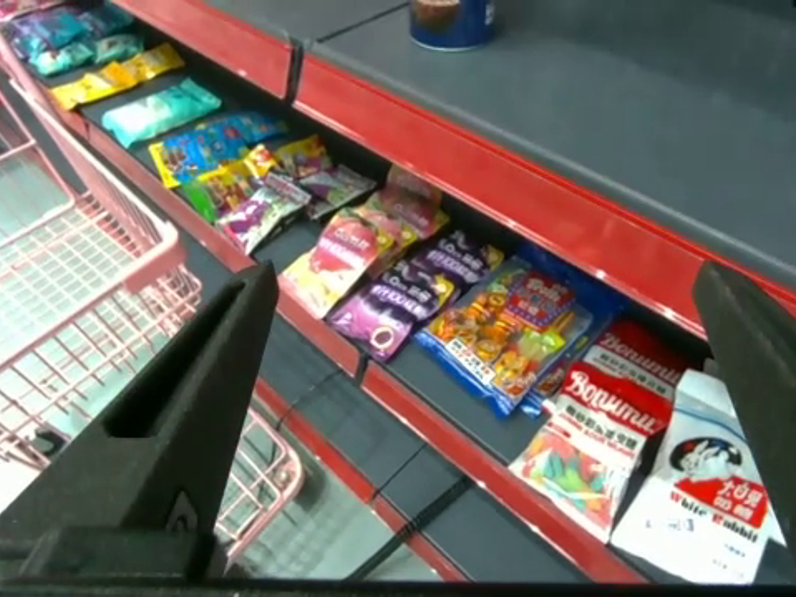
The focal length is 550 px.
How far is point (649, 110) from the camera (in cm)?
36.3
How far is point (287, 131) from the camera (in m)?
1.08
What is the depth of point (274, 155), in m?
1.01
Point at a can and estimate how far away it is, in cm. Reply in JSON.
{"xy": [440, 30], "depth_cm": 39.3}
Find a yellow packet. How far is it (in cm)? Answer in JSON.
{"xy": [156, 60], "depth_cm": 125.7}
